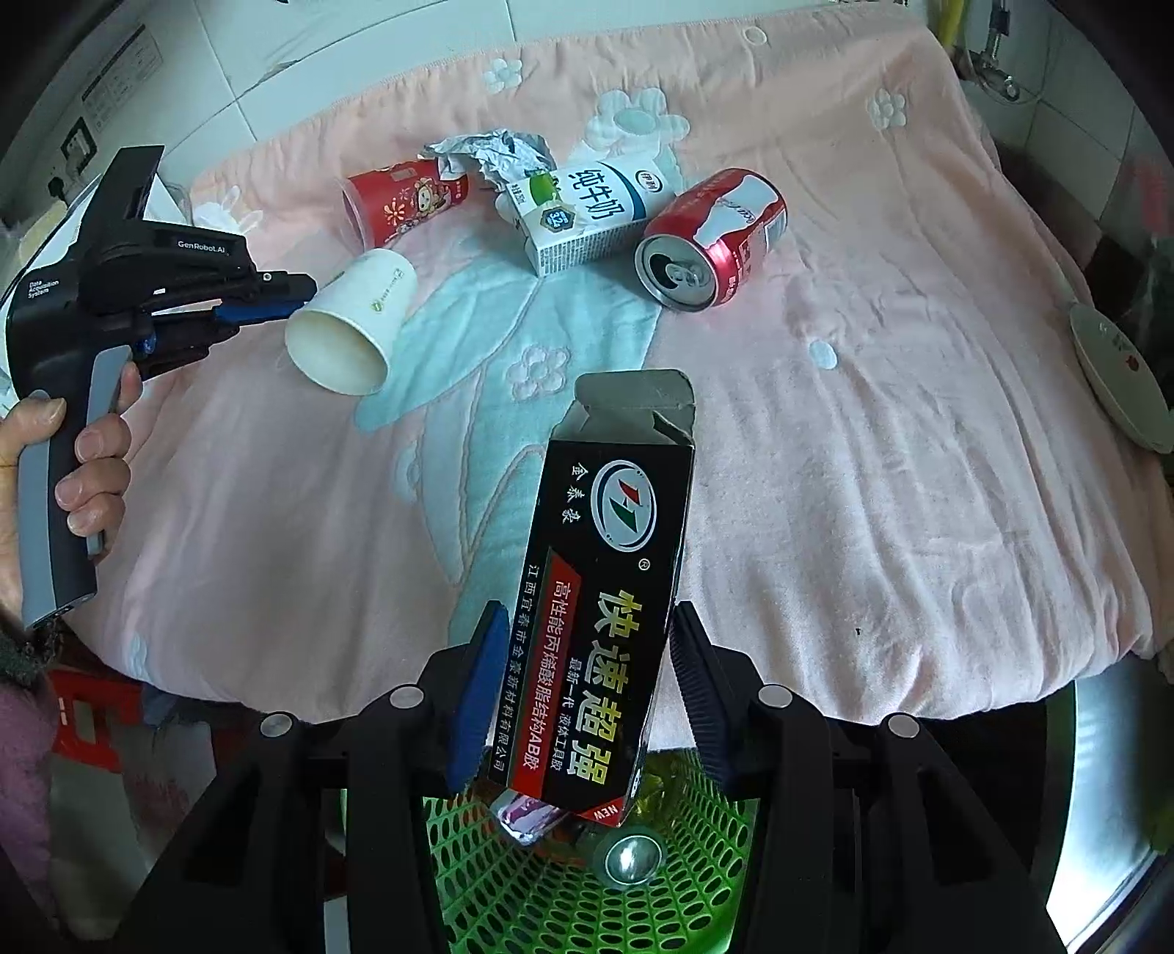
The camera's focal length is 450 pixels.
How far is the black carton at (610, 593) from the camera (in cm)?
11.7
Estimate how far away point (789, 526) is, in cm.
19.1
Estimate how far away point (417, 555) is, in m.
0.21
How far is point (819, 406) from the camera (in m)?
0.22
